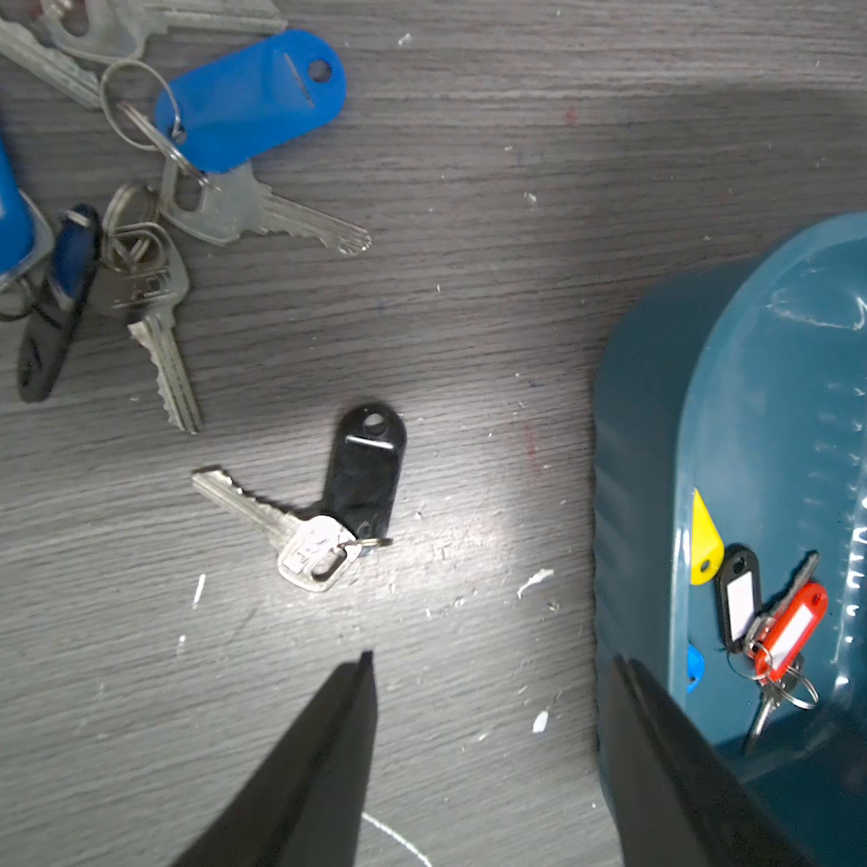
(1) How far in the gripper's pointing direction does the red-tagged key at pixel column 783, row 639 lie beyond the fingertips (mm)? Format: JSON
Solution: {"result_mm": 90}
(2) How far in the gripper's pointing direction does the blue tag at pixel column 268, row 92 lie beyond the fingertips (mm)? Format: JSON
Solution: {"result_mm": 85}
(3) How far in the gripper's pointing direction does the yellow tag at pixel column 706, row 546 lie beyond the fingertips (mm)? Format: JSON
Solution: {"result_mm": 91}
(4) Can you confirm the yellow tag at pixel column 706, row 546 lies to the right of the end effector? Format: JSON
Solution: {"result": true}
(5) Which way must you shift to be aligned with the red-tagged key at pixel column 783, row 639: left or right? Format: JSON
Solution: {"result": "right"}
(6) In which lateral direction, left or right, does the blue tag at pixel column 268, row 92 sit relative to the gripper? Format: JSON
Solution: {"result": "left"}
